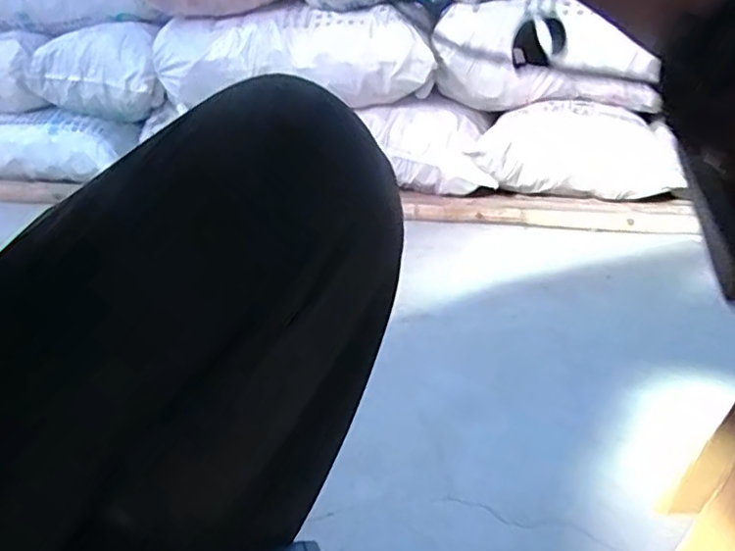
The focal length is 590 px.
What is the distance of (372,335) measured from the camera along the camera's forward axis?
378mm

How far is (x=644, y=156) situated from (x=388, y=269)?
5.413 feet

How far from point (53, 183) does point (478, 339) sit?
5.987 feet

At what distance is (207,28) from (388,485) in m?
1.597

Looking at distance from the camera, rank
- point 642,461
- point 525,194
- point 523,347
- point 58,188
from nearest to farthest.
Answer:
point 642,461
point 523,347
point 525,194
point 58,188

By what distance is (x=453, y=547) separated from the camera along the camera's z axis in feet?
2.054

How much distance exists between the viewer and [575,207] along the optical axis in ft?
5.807

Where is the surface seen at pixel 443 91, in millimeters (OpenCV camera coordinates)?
(240, -580, 1877)

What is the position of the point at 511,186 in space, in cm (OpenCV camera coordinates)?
(44.1, -27.3, 182.9)

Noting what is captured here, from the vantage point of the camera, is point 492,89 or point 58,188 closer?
point 492,89

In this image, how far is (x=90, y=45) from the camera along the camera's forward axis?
77.69 inches

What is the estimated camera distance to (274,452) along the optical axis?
0.393 metres

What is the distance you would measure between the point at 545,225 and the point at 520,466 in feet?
3.790

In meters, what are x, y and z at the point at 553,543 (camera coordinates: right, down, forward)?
(0.195, 0.282, 0.625)

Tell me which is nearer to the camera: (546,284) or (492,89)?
(546,284)

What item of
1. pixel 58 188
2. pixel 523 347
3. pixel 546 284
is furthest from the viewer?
pixel 58 188

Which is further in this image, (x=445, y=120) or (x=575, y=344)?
(x=445, y=120)

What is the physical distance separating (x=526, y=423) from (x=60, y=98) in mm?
1960

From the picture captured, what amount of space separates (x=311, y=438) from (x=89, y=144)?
206.7 cm

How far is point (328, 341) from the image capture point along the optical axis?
388 millimetres

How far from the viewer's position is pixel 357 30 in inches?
67.27

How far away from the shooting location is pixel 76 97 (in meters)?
2.058

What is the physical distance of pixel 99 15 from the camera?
204.1cm
